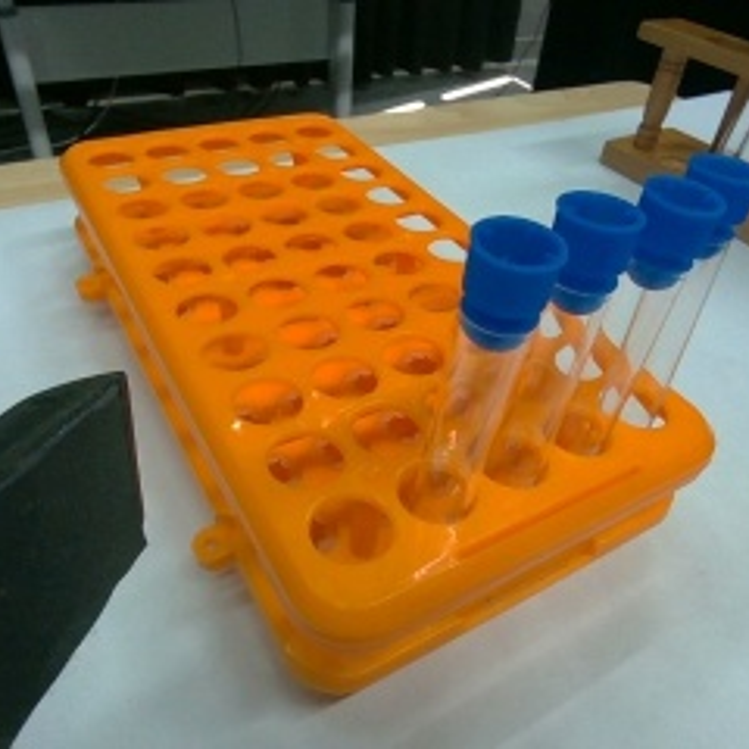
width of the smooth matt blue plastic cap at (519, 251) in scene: 1.3 cm.
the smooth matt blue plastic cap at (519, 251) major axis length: 2.2 cm.
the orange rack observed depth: 23.2 cm.
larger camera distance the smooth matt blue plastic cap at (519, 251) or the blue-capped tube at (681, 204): The blue-capped tube.
